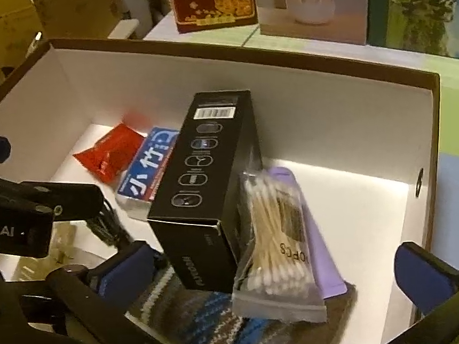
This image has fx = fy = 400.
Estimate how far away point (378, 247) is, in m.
0.290
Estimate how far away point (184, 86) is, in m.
0.319
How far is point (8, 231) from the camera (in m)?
0.117
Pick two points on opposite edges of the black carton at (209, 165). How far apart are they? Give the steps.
Physical size ≈ 14.3 cm
Opposite edges: (186, 286), (224, 92)
Apparent size = sqrt((224 - 186)^2 + (286 - 92)^2) = 198 px
